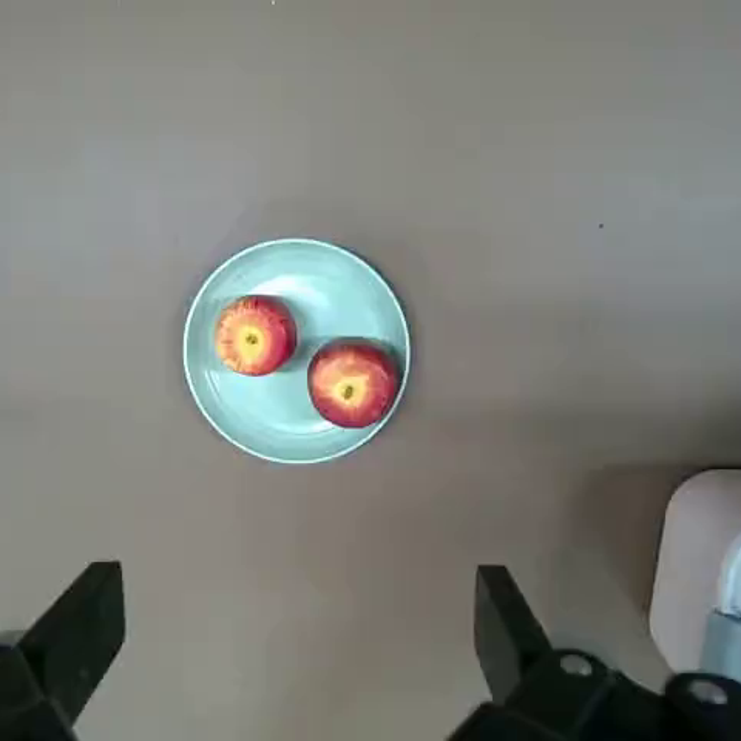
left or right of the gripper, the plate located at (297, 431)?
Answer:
left
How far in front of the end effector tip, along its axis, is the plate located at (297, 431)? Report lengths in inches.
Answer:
approx. 15.5 in
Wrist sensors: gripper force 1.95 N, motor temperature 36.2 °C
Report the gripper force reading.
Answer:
The gripper force is 1.95 N.
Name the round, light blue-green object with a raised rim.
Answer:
a plate
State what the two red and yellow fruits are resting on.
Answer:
a plate
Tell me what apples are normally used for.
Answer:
eating
